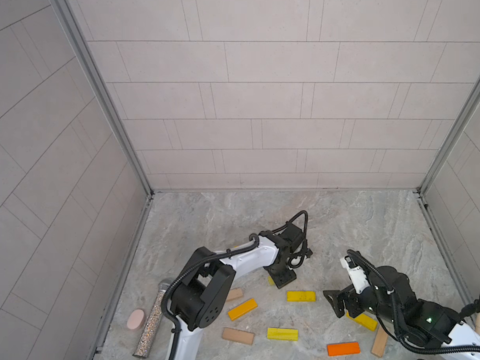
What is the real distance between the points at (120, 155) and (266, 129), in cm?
54.2
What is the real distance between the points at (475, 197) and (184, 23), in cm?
104.3
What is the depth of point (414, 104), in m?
0.983
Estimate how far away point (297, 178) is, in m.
1.221
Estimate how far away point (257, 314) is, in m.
0.892
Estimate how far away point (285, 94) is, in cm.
94.6
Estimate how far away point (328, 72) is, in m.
0.896
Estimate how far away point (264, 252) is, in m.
0.654
